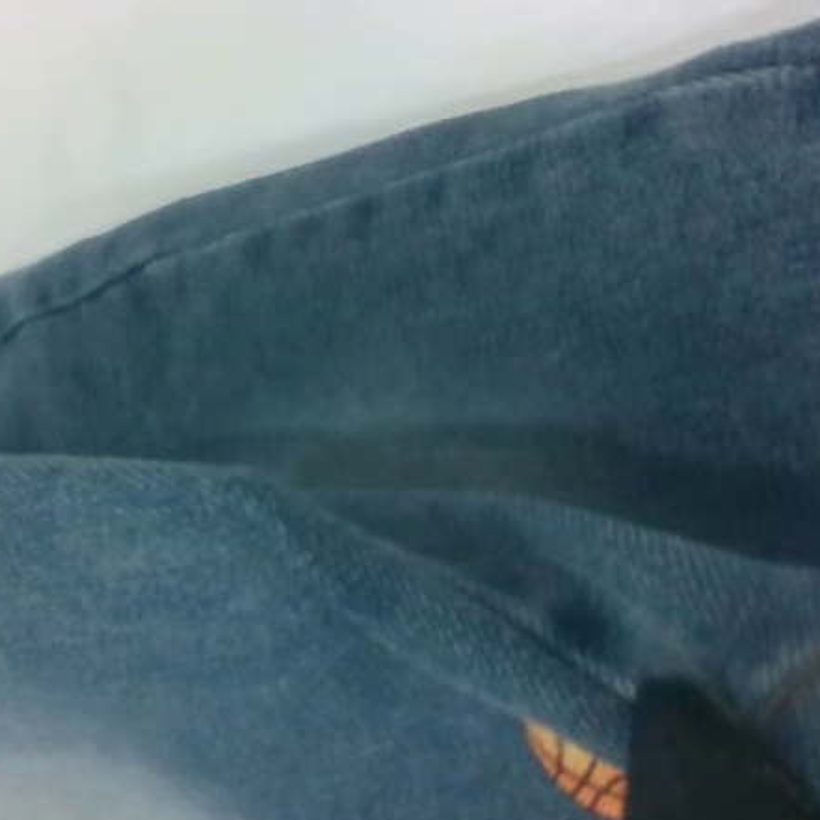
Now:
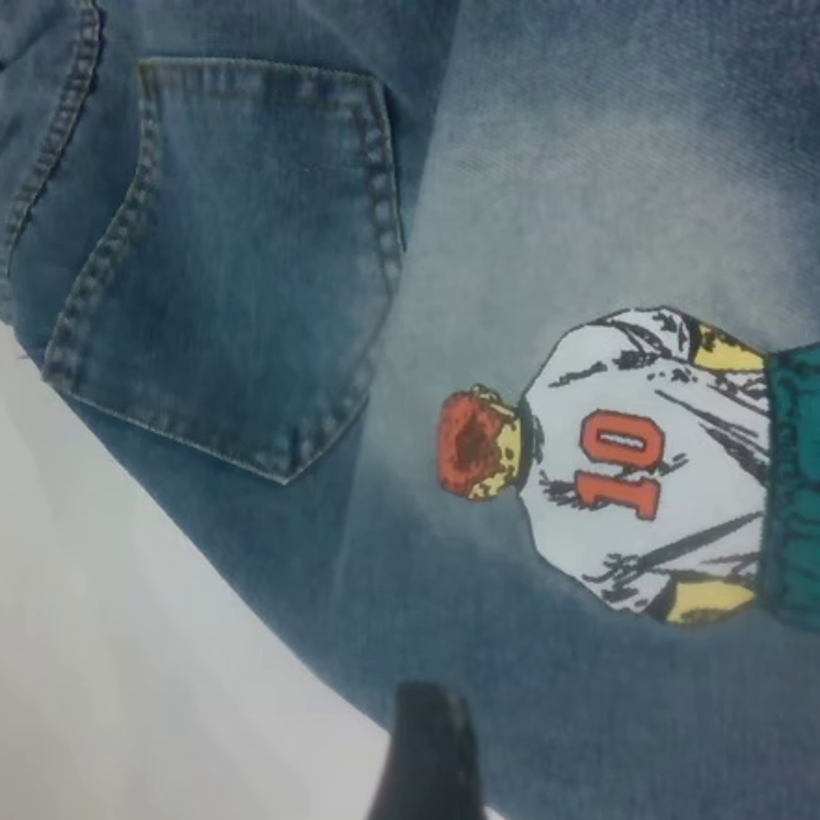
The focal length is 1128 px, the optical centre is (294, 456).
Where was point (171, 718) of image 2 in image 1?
out of view
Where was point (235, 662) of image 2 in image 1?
out of view
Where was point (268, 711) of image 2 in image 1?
out of view
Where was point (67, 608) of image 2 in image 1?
out of view
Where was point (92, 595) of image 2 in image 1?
out of view
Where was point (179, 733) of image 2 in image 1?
out of view
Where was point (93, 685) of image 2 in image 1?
out of view
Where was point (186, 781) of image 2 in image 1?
out of view
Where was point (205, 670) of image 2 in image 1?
out of view
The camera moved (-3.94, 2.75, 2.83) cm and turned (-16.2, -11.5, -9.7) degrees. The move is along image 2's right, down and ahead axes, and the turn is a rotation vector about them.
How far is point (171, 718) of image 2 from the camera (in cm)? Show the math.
In image 1: out of view, so can't triangulate
Depth ≈ 42.3 cm
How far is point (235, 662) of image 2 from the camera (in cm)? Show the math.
In image 1: out of view, so can't triangulate
Depth ≈ 38.6 cm
